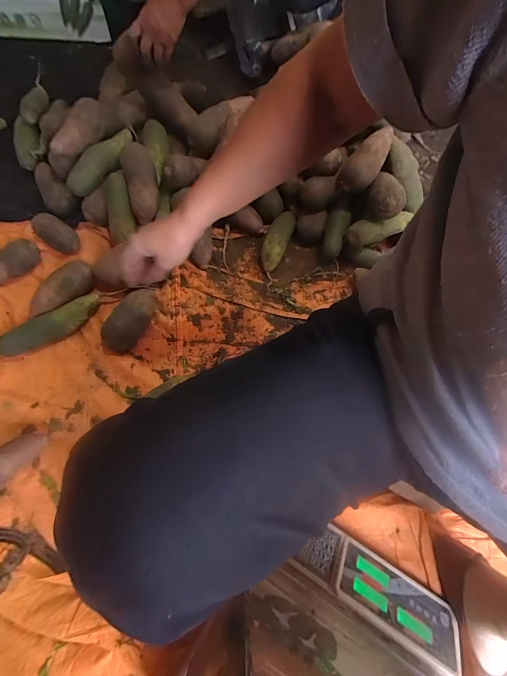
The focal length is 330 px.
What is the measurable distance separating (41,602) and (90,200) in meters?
0.737

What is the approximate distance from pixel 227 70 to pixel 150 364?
3.331 ft

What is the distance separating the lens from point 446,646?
18.29 inches

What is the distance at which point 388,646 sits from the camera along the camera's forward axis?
0.453 m

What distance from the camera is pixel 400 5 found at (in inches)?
6.23

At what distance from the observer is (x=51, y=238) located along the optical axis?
0.705 metres

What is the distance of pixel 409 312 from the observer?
0.888 feet

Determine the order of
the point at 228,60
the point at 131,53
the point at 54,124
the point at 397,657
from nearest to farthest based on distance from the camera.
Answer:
the point at 397,657
the point at 131,53
the point at 54,124
the point at 228,60

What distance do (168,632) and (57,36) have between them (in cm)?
146.3

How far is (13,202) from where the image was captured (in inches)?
31.12

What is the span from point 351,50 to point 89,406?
64.5 centimetres

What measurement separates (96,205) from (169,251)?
42.8cm

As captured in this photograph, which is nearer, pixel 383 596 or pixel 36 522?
pixel 383 596

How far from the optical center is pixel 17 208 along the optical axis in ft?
2.589

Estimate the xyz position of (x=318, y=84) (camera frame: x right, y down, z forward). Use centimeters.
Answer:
(5.4, -20.9, 27.1)

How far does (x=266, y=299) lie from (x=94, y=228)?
434 millimetres

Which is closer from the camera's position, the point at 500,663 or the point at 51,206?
the point at 500,663

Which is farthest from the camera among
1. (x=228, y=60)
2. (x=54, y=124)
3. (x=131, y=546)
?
(x=228, y=60)

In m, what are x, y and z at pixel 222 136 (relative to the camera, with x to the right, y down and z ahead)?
(-0.066, -0.425, 0.694)

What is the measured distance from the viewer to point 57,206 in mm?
752

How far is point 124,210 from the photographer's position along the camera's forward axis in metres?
0.718

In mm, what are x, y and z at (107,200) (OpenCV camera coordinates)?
(-316, -299, 714)

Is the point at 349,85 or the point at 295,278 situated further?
the point at 295,278
